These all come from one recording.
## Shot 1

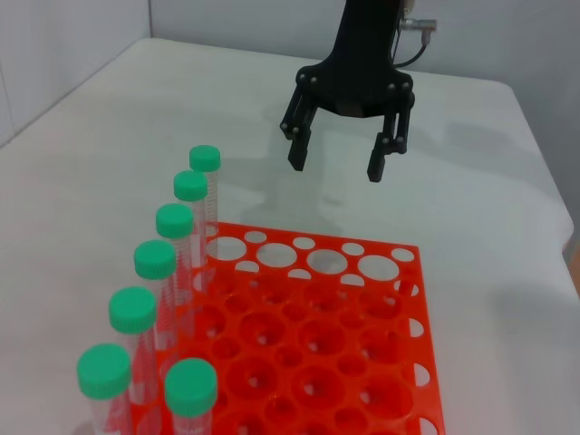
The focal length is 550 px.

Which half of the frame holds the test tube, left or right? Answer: left
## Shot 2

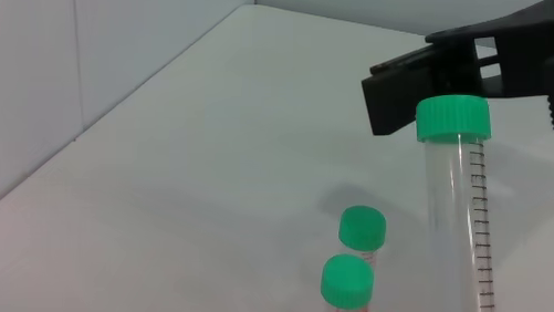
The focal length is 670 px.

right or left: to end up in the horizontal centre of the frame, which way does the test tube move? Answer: left
